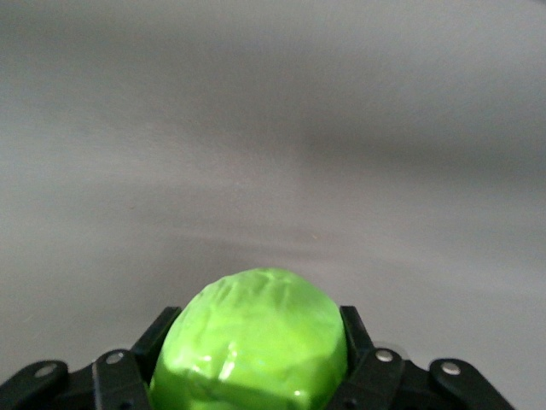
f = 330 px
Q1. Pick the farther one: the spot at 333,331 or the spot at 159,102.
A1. The spot at 159,102

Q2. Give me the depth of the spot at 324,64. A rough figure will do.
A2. 0.26 m

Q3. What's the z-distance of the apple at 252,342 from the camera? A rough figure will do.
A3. 0.12 m

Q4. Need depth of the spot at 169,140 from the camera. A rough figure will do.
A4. 0.28 m

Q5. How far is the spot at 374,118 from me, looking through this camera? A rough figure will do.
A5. 0.27 m

